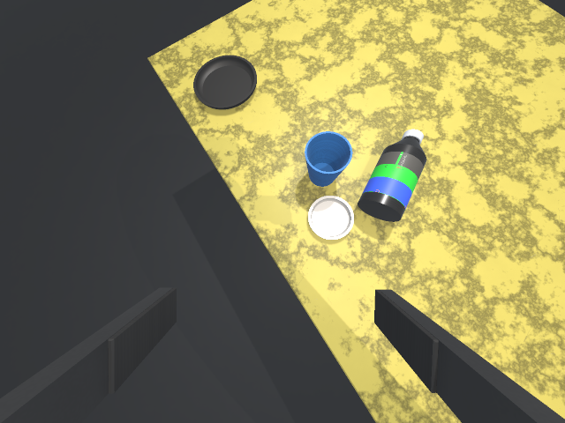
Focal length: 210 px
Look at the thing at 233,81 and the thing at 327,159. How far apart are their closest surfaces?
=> 18.8 centimeters.
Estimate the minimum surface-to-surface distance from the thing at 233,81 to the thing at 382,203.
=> 27.8 centimeters.
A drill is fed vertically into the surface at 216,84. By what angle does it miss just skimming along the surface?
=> 90 deg.
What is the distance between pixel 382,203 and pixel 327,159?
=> 12.6 centimeters.
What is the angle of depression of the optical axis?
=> 75 deg.
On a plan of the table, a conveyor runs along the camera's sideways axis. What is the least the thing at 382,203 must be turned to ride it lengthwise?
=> 61 deg.
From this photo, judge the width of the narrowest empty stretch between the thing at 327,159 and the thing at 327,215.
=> 2.0 centimeters.
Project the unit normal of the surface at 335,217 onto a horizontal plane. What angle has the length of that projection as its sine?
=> 0 deg.
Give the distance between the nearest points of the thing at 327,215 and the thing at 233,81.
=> 25.0 centimeters.
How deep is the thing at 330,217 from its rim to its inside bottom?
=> 0.9 centimeters.
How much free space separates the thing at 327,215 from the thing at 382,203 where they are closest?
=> 1.1 centimeters.
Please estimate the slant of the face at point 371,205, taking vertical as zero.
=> 0 deg.
